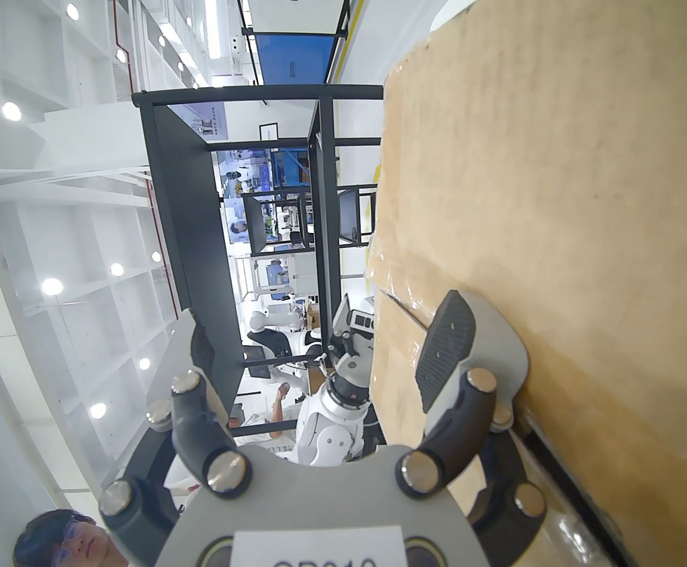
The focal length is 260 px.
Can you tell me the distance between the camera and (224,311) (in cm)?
74.9

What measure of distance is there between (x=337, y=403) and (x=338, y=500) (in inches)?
12.80

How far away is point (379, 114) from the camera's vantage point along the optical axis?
1.880 m

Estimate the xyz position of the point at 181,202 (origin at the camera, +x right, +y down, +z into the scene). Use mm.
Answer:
(-337, -173, 550)

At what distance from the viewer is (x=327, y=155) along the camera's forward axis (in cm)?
49.5

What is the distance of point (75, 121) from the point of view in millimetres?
2736

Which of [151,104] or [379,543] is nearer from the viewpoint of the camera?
[379,543]

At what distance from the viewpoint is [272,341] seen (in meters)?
1.512

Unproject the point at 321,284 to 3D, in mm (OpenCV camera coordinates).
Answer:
(-50, 12, 845)

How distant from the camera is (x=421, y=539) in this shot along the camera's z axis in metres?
0.051

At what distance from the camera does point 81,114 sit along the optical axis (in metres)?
2.720

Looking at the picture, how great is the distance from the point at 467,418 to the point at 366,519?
33mm

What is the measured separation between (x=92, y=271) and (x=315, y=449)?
493.5cm

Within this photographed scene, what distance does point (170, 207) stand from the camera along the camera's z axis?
1.662 ft

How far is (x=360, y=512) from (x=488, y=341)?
56 millimetres

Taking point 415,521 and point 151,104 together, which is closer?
point 415,521

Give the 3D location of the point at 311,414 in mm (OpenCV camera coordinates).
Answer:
(-38, 197, 383)

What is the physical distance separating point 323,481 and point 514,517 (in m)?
0.048

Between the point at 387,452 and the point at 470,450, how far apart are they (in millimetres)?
20

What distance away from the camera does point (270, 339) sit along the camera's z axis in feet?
4.972
